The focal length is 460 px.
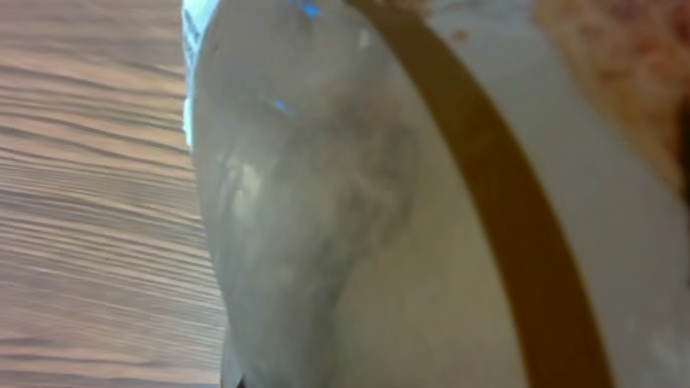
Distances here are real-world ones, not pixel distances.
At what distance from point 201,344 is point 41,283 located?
0.308 feet

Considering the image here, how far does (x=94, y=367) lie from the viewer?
263 mm

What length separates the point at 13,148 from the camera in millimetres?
220

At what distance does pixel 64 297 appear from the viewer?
24.8cm

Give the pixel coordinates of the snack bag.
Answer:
(448, 230)

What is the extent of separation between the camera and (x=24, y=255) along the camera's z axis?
0.793 ft

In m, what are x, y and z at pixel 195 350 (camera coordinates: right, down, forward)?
(-0.080, 0.084, 0.248)

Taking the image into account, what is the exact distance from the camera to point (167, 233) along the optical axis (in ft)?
0.739

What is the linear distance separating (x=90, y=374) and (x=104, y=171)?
129mm

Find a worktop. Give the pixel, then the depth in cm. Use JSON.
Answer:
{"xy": [20, 202], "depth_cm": 23.0}

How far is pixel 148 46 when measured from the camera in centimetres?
19.4

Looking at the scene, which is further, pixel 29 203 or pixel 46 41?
pixel 29 203

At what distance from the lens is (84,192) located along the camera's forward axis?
22.3 cm

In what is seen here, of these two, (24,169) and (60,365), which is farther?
(60,365)

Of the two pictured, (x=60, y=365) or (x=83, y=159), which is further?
(x=60, y=365)

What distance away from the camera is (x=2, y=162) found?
223mm

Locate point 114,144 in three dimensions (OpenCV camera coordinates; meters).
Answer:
(-0.108, -0.023, 0.212)

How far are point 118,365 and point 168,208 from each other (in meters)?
0.108

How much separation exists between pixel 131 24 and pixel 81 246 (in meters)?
0.118
